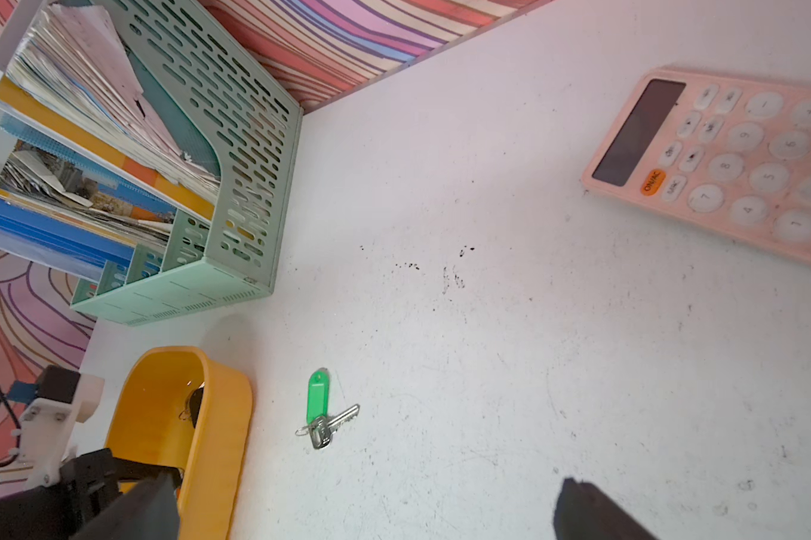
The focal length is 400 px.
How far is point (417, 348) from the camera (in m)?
0.325
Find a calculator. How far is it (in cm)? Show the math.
Pixel: (803, 170)
Edges: (746, 241), (791, 84)
Size in the image = sqrt((791 - 746)^2 + (241 - 84)^2) = 163 px
Actual size: about 8.9 cm
Depth = focal length * actual size / size in the image = 400 * 8.9 / 163 = 21.8 cm
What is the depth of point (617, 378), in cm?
23.8
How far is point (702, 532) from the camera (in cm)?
19.6
